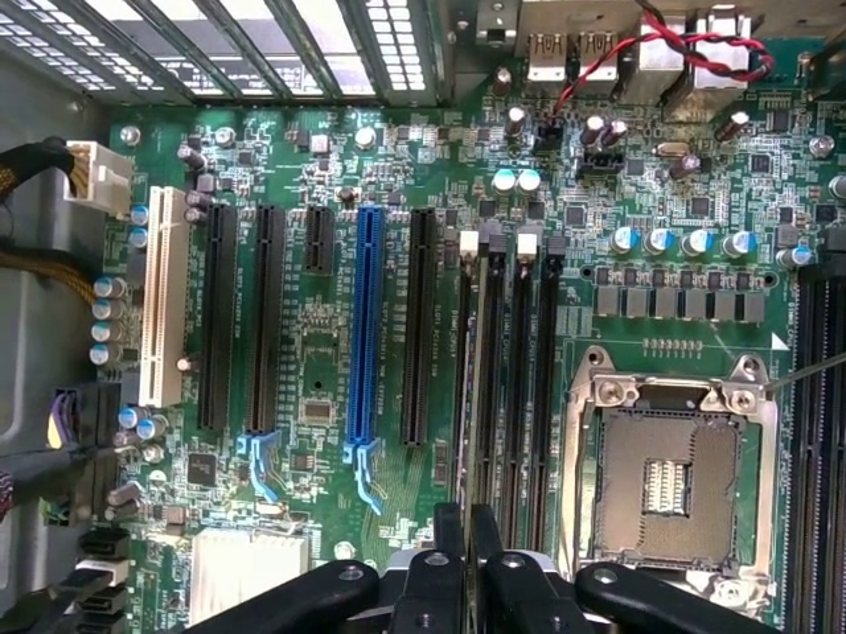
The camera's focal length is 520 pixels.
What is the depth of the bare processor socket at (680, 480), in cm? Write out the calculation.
Actual span ≈ 7.7 cm
Edge pixels: (564, 475), (774, 485)
Span in pixels = √((774 − 564)² + (485 − 475)²) = 210 px
Depth = focal length × actual span ÷ span in pixels = 520 × 7.7 ÷ 210 = 19.1 cm
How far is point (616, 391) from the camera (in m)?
0.19
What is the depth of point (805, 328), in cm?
18.8
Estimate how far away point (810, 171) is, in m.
0.19
